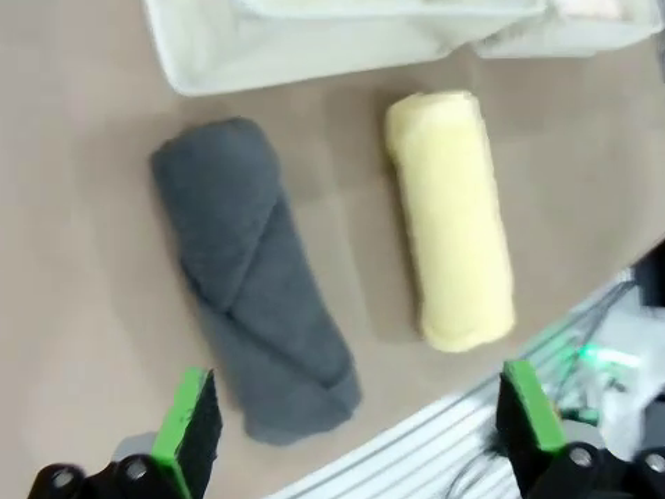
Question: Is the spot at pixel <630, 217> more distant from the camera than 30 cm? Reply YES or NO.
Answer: YES

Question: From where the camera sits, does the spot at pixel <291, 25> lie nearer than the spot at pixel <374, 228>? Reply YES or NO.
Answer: YES

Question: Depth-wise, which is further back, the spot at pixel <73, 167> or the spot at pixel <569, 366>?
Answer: The spot at pixel <569, 366>

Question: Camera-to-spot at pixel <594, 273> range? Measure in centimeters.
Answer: Approximately 59.2 cm

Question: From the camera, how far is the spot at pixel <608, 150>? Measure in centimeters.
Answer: Approximately 61.6 cm

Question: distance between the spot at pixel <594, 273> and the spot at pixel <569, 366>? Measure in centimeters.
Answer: Approximately 27.5 cm

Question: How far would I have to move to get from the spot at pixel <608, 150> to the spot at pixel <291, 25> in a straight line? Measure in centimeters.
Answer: Approximately 54.4 cm

